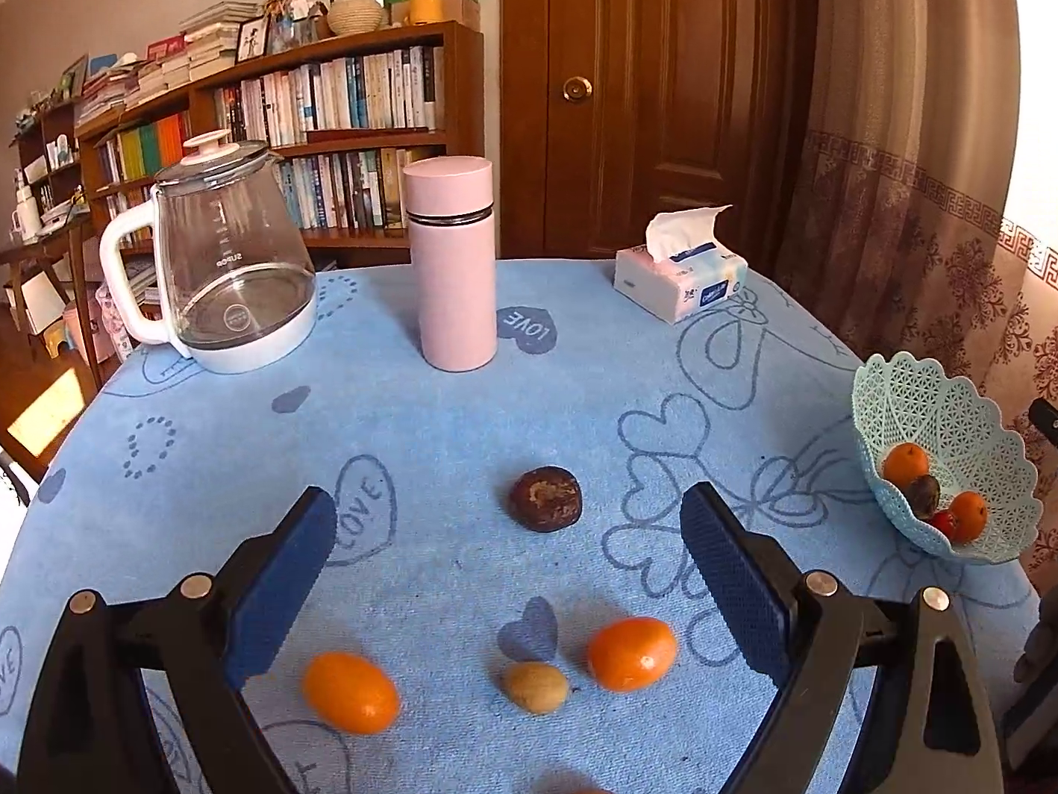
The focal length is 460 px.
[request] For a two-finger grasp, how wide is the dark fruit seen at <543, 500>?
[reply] ~4 cm
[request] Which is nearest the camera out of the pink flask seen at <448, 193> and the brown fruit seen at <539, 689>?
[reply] The brown fruit
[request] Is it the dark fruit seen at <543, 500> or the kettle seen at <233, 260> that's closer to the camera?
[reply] The dark fruit
